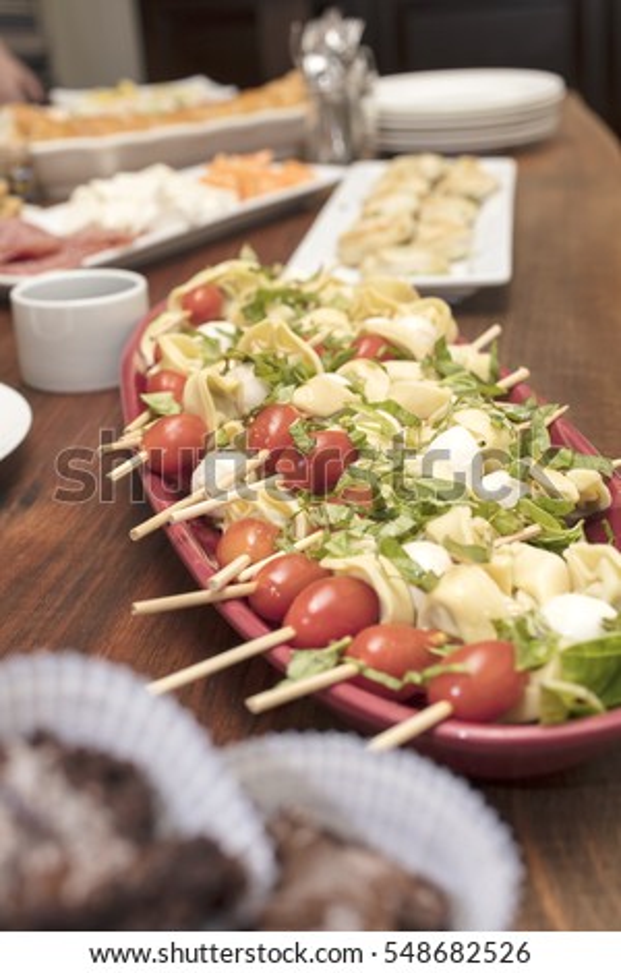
1. What distance is the white rectangular platter located at (462, 272) from the camera at? I need it in inches.
about 43.6 inches
2. I want to know how far the white ceramic cup located at (75, 326) is from the camera. I need it in inches.
about 38.0 inches
3. Need to know if the point at (247, 499) is further from the camera than the skewer stick located at (222, 661).
yes
4. Which has more distance from the camera: the point at (603, 522) or the point at (566, 377)?
the point at (566, 377)
5. I'd like the distance from the camera to the point at (245, 489). I need it in inches.
about 29.0 inches
